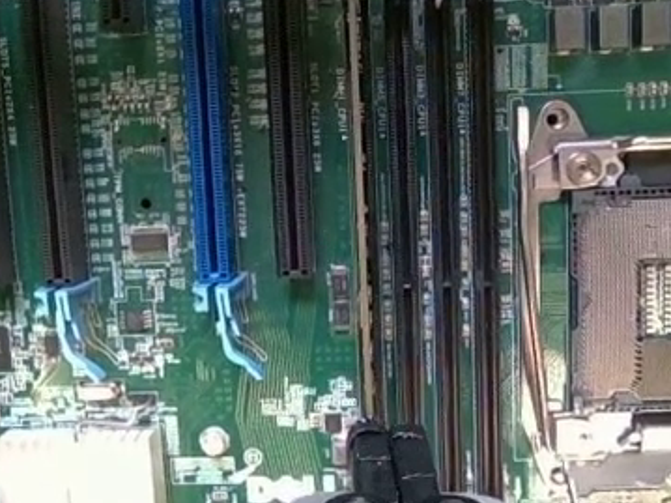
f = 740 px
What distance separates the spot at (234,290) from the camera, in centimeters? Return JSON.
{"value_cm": 18.6}

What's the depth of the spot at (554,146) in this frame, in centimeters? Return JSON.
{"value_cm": 18.5}

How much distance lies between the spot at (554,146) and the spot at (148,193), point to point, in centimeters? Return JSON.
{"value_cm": 10.5}

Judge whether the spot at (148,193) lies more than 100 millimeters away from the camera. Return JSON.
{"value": true}

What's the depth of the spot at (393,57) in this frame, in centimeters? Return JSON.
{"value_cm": 18.2}

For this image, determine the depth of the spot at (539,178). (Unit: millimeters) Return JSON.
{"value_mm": 186}

